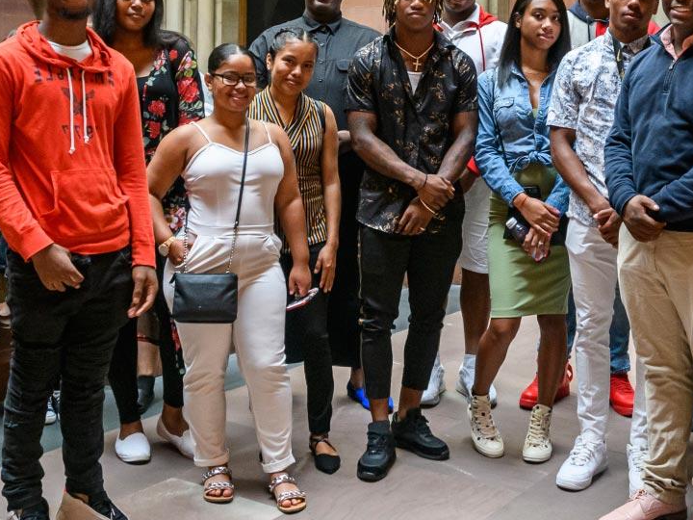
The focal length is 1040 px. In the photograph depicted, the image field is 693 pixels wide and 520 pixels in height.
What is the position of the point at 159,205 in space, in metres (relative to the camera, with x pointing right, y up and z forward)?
(-0.60, 0.18, 3.42)

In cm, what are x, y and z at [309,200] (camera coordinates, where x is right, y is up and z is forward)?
(-13, 22, 386)

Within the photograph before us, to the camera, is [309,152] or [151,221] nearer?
[151,221]

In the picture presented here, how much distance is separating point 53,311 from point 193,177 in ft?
2.17

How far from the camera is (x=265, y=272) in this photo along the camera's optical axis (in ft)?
11.3

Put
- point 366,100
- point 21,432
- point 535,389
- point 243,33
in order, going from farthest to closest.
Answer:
point 243,33, point 535,389, point 366,100, point 21,432

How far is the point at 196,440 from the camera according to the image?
11.5 feet

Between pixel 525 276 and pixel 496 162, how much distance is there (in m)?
0.42

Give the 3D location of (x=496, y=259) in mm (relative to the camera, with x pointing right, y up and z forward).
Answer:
(546, 3, 3745)

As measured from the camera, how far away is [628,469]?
3.61 meters

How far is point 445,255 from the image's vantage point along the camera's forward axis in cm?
375

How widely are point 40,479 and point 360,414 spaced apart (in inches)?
64.9

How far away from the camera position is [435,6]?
3.66m

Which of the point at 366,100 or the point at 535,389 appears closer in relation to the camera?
the point at 366,100

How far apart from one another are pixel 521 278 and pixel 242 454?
47.7 inches

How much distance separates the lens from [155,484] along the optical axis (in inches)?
143

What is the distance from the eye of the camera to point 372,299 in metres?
3.74

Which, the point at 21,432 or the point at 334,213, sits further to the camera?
the point at 334,213

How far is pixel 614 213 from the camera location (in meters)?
3.14

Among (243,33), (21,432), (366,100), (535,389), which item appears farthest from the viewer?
(243,33)

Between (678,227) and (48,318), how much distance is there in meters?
1.75

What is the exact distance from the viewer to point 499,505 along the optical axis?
11.0ft

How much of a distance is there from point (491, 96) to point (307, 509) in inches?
63.8
